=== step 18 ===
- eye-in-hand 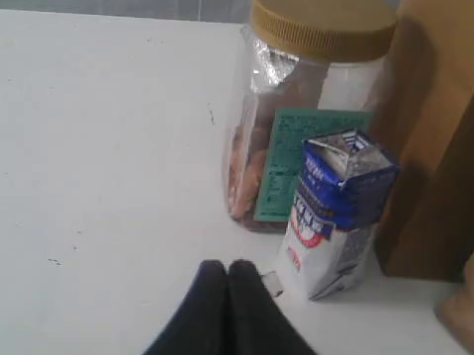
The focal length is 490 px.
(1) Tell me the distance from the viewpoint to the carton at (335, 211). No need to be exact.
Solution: Approx. 11 inches.
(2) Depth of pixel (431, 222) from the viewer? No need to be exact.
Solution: Approx. 13 inches.
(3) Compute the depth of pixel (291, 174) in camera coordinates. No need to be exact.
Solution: Approx. 13 inches.
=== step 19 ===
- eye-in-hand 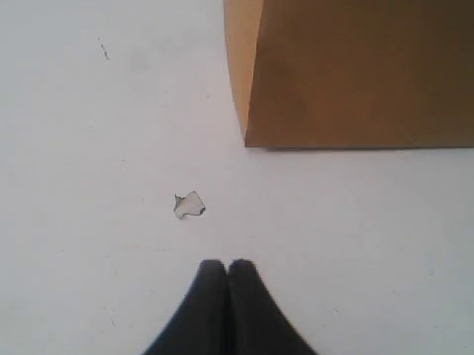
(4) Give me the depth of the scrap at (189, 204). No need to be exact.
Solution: Approx. 13 inches.
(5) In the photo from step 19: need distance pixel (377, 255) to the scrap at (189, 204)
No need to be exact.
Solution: Approx. 5 inches.
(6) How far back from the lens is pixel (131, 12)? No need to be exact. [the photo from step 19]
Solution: Approx. 22 inches.
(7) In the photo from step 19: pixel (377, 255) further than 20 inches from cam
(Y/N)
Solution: N.
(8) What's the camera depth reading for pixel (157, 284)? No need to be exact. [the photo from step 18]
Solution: Approx. 12 inches.
